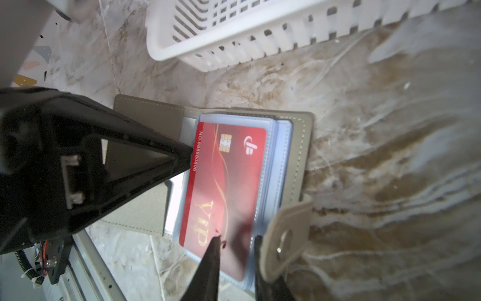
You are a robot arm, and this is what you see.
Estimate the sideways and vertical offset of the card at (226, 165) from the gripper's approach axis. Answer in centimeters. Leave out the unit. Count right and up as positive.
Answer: -0.8, 2.9
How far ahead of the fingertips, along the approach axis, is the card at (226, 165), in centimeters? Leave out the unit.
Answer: 3.2
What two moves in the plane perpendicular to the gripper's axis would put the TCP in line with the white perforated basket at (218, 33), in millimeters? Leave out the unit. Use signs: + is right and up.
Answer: -11, 99
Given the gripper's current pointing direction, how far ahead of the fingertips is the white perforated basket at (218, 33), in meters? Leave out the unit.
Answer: 0.038
